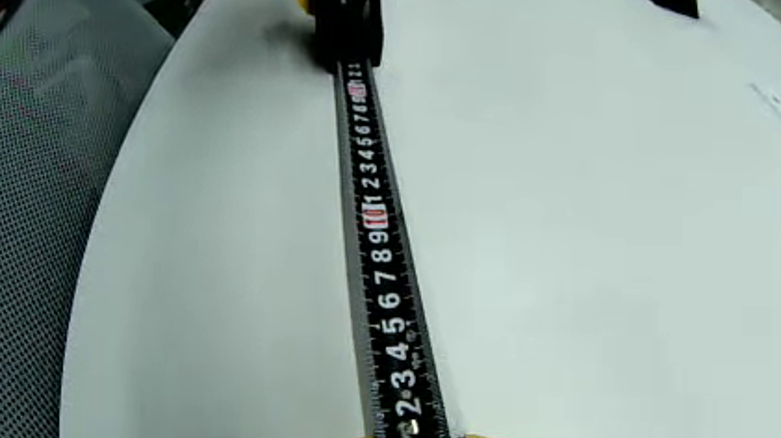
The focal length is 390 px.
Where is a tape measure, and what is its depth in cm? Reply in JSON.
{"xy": [401, 385], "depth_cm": 13.1}
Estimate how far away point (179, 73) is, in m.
0.27
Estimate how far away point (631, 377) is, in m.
0.13
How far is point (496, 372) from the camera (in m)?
0.14
